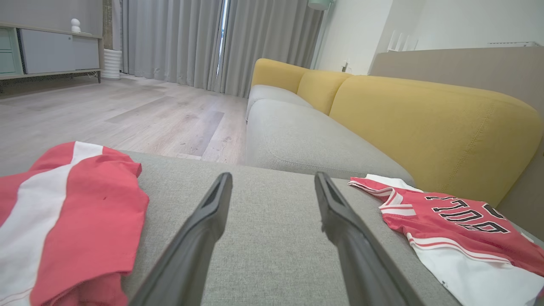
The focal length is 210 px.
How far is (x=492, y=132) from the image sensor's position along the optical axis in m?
0.595

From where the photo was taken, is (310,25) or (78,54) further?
(310,25)

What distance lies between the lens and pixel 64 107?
143.1 centimetres

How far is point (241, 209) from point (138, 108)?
1945 mm

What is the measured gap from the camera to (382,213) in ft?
1.099

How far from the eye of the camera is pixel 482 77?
87.7 cm

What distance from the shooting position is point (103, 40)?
2391 millimetres

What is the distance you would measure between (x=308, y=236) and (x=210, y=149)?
1.187 m

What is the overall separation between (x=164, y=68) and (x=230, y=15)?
1302 mm

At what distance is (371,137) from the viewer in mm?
1072

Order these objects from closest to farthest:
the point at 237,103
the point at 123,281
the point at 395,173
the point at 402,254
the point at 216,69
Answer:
the point at 123,281, the point at 402,254, the point at 395,173, the point at 237,103, the point at 216,69

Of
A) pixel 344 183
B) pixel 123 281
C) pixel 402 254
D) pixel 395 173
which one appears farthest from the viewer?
pixel 395 173

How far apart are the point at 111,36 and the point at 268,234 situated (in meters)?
3.372

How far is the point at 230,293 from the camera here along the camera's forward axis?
0.180 metres

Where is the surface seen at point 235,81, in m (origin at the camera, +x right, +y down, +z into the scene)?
(-0.608, -1.335, 3.398)

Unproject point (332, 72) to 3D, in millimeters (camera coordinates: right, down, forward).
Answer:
(532, -799, 1837)

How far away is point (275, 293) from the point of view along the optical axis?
18.8cm

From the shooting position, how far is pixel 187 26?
3018 millimetres

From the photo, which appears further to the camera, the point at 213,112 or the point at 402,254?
the point at 213,112

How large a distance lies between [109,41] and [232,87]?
1680 millimetres

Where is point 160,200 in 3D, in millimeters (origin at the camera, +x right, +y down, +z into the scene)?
(-145, 49, 267)

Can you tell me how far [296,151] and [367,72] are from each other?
1.513 metres

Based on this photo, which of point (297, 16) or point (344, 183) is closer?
point (344, 183)
